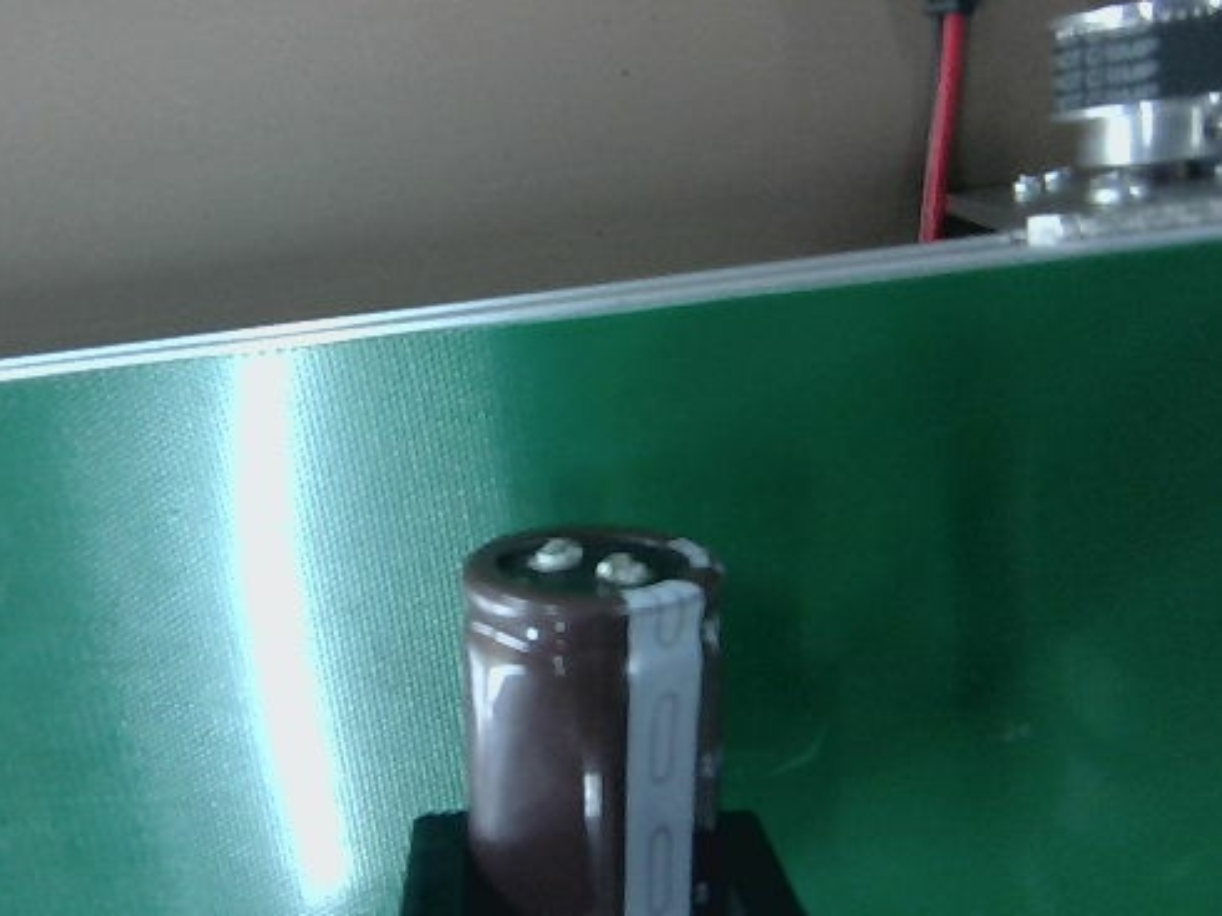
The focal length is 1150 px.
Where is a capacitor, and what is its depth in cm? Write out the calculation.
Location: (588, 621)
Endpoints: (469, 772), (718, 772)
Span in the image = 718 − 469 = 249 px
True span ≈ 2.9 cm
Depth = focal length × true span / span in the image = 1150 × 2.9 / 249 = 13.4 cm
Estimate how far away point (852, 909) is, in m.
0.170
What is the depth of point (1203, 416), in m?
0.145
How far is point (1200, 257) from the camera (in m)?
0.139
